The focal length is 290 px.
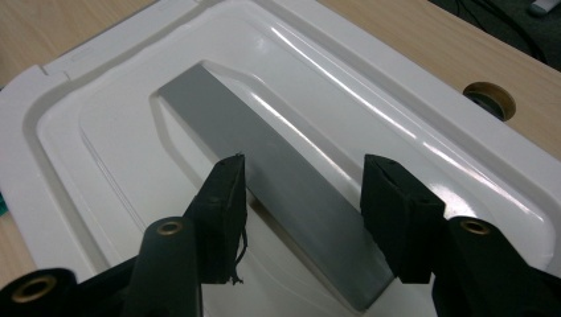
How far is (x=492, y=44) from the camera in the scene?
1.039ft

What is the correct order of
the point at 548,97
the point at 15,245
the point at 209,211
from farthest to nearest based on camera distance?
the point at 548,97
the point at 15,245
the point at 209,211

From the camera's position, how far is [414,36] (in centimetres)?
32.6

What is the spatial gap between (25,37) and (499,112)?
0.547 meters

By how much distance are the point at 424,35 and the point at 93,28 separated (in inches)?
15.49

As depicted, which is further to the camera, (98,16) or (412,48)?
(98,16)

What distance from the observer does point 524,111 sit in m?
0.278

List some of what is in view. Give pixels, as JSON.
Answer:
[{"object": "grey handle bar", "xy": [285, 178]}]

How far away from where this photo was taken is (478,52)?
0.313 meters

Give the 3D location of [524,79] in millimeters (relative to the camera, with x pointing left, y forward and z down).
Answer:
(-252, 294, -81)

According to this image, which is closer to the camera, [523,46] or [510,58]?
[510,58]

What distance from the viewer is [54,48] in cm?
33.6

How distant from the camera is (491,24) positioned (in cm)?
115.6

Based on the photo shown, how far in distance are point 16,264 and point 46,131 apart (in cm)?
14.8

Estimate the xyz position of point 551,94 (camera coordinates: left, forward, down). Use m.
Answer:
(-0.270, 0.285, -0.064)

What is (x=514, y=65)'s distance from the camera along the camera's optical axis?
0.303 m

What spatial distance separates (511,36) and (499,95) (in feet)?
3.775

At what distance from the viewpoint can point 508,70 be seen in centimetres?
30.0
